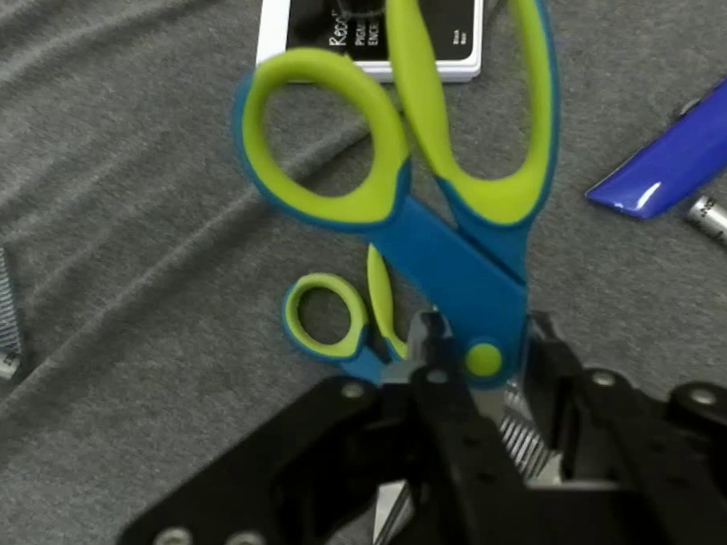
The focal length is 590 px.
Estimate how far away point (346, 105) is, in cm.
32.2
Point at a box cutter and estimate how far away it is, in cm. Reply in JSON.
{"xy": [721, 125], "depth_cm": 28.6}
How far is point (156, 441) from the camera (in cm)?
30.0
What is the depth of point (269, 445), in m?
0.10
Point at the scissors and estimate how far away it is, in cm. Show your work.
Position in the image: (347, 352)
Edges: (321, 360), (356, 290)
Apparent size = √((356 − 321)² + (360 − 290)²) = 78 px
True size ≈ 3.8 cm
Depth = focal length × true size ÷ apparent size = 590 × 3.8 ÷ 78 = 28.7 cm
